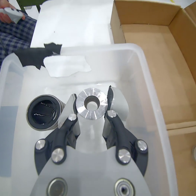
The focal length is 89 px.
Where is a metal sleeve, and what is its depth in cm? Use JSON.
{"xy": [42, 113], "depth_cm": 13.7}
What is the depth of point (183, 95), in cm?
19.9
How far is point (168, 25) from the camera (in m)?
0.274
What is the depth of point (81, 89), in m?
0.207
